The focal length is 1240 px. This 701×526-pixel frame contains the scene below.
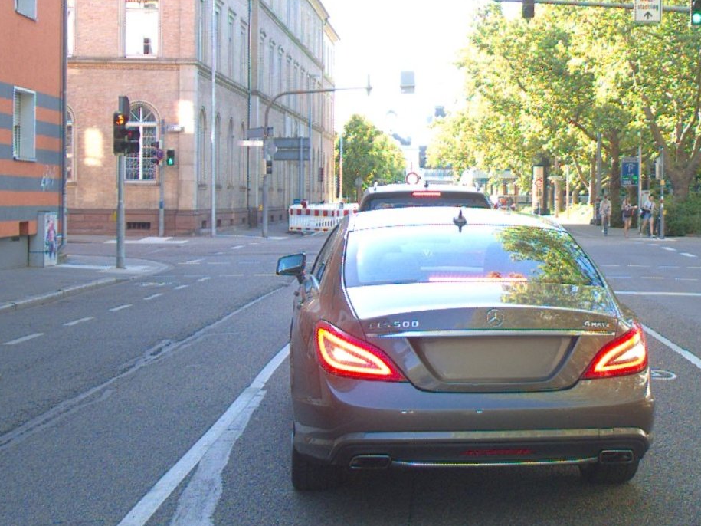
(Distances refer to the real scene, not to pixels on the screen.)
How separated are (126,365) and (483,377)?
6758 millimetres

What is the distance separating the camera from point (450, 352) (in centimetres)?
568

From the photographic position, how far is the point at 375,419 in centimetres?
562

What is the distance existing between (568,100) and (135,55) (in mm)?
27718

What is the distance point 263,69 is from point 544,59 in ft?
50.4

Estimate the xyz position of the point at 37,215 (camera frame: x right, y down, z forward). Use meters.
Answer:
(-6.39, -0.95, 26.19)

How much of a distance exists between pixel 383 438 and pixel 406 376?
0.28 meters

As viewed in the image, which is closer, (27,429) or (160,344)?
(27,429)

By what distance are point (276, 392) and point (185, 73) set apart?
3579 centimetres

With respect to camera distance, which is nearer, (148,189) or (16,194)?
(16,194)

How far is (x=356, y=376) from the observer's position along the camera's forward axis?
18.5 feet

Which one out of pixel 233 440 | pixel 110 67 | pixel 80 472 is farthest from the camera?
pixel 110 67

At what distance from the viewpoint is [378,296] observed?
5684 mm

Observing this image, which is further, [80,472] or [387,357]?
[80,472]

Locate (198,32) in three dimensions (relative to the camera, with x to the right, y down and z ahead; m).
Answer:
(-5.44, -7.87, 44.75)

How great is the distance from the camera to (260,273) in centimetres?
2550

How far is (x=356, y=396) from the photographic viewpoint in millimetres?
5711

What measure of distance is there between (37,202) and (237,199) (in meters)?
28.3

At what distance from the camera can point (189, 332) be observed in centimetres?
1476

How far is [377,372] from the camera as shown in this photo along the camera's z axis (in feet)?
18.7

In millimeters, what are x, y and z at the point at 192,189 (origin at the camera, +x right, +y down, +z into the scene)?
(-5579, -2491, 44783)

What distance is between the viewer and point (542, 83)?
6531cm

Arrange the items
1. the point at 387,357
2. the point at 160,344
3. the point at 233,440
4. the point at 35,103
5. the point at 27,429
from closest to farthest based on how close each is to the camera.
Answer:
1. the point at 387,357
2. the point at 233,440
3. the point at 27,429
4. the point at 160,344
5. the point at 35,103
